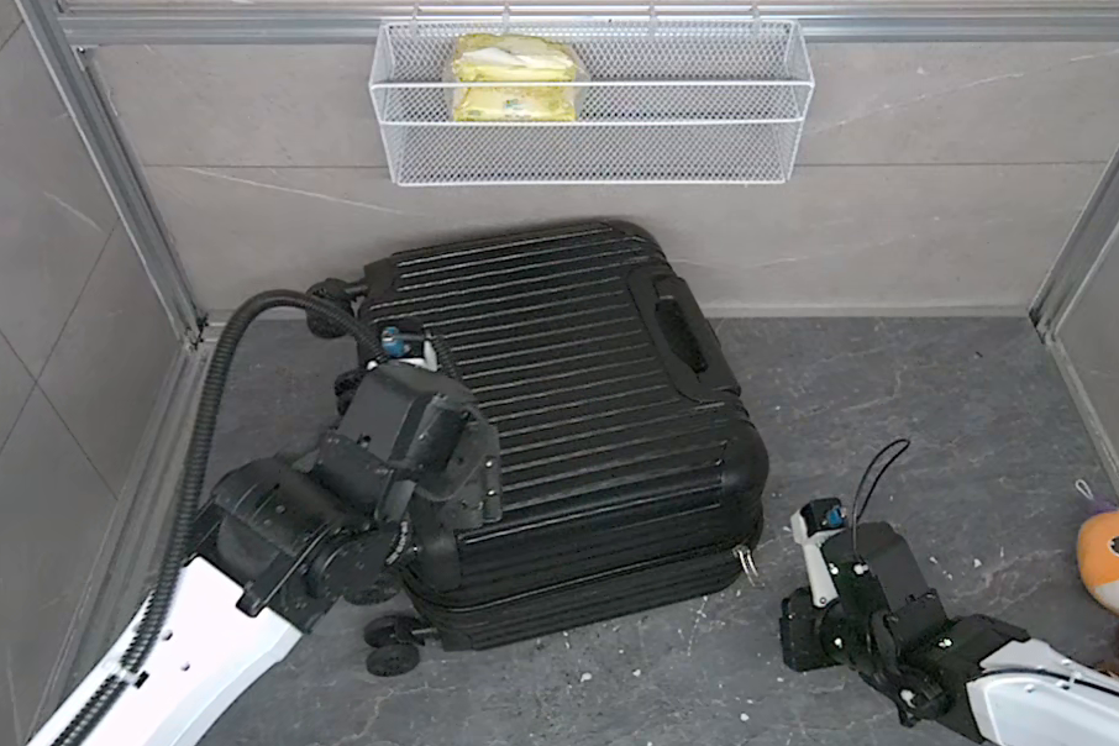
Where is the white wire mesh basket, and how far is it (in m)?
(653, 99), 0.914 m
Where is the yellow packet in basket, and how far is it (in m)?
(495, 79), 0.890 m
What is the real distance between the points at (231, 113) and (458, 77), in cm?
31.7
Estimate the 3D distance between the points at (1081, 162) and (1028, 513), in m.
0.430
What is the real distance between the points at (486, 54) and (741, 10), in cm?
27.4
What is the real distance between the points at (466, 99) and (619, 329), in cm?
27.4
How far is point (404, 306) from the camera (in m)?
0.932
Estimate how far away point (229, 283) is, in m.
1.221
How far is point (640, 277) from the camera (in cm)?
98.1
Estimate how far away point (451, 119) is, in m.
0.894
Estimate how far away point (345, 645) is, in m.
0.925
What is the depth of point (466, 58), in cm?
88.4
